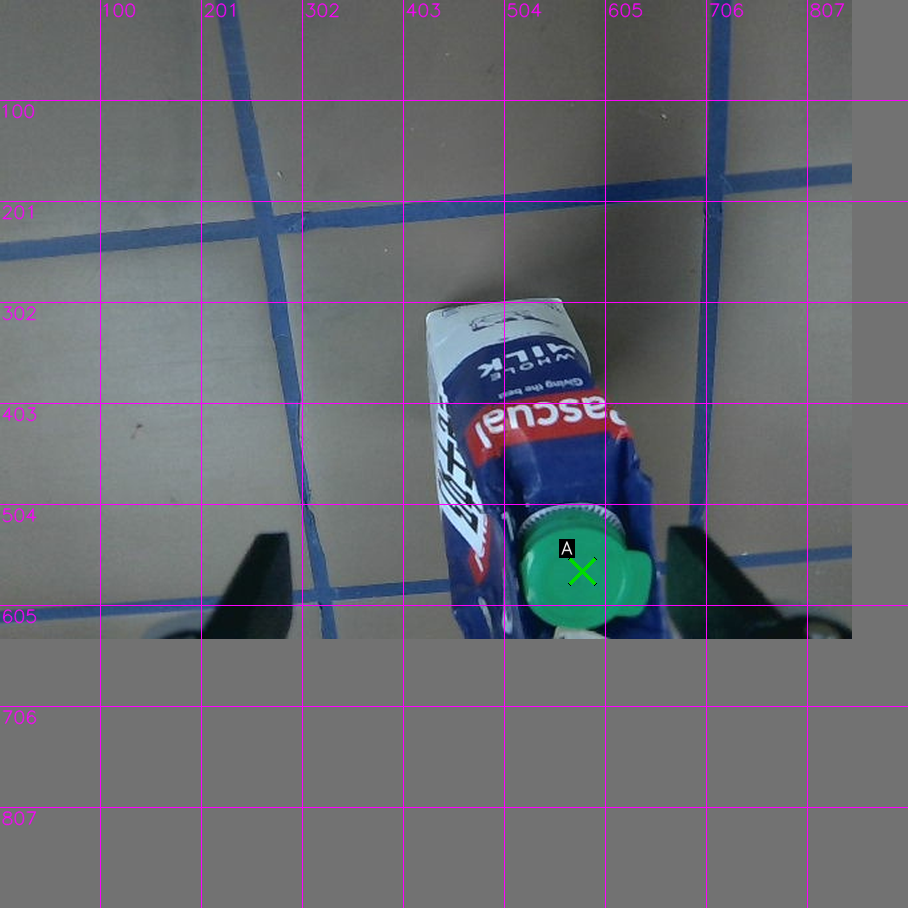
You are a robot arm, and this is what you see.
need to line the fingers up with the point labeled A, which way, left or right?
right
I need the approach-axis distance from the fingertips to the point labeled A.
0.005 m
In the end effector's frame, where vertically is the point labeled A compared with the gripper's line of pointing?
0.010 m down
